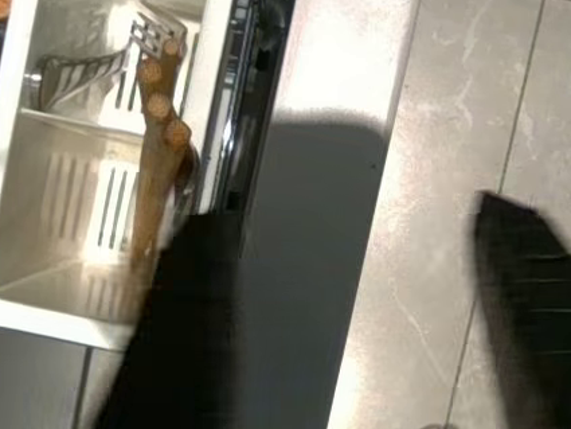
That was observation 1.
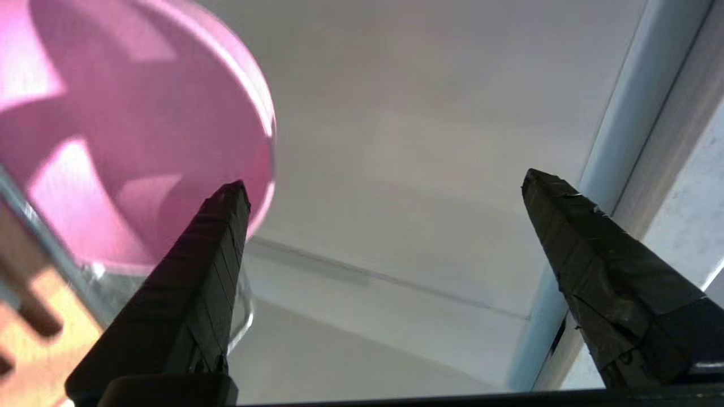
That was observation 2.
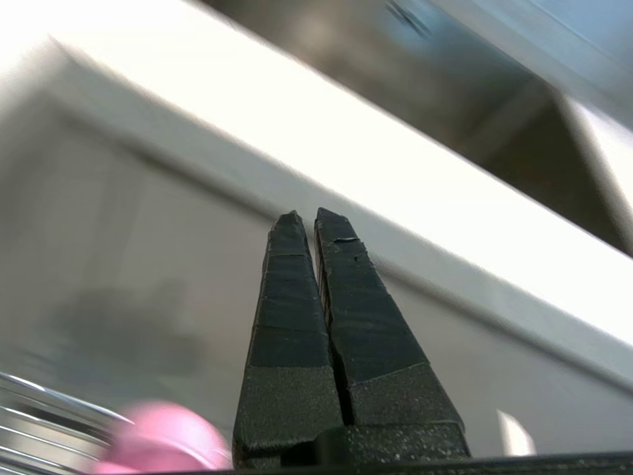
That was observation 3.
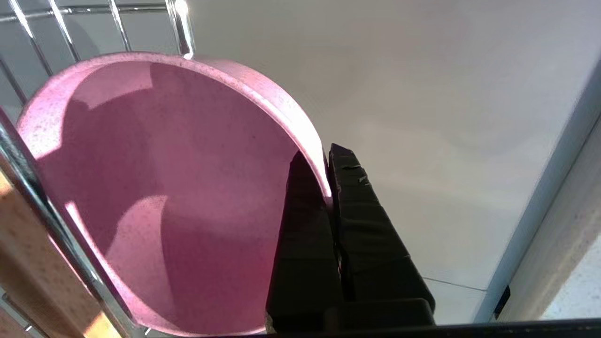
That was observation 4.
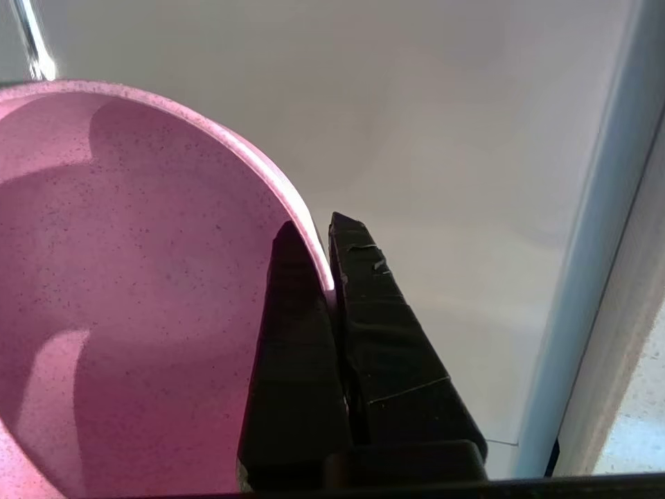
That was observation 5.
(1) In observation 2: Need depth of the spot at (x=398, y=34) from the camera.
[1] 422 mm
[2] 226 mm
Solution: 2
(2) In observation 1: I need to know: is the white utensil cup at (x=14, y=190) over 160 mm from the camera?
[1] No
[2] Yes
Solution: 2
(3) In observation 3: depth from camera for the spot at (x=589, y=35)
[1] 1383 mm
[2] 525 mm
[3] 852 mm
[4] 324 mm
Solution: 3
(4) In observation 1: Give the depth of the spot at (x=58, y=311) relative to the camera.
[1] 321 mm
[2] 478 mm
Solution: 1
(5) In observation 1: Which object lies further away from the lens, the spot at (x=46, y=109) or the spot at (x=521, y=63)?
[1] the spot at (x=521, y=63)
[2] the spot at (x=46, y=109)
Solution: 1
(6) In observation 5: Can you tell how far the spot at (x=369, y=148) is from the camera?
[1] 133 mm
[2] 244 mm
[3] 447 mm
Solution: 2
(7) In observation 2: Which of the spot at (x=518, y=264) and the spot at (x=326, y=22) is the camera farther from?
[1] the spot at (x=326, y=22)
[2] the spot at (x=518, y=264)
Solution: 2
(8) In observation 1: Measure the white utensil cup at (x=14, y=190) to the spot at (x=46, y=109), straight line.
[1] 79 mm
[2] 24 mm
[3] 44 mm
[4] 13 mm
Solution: 3
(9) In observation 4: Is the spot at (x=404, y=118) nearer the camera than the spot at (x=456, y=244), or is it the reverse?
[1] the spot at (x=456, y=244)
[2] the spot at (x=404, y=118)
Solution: 2
